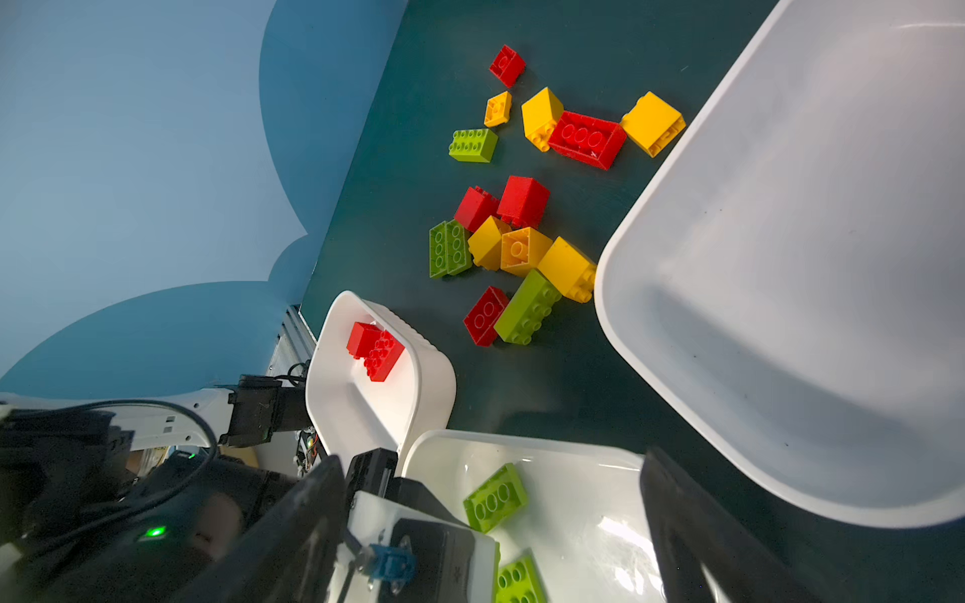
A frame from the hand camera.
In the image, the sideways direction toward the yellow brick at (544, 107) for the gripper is right.
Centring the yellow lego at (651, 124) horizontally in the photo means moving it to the left.
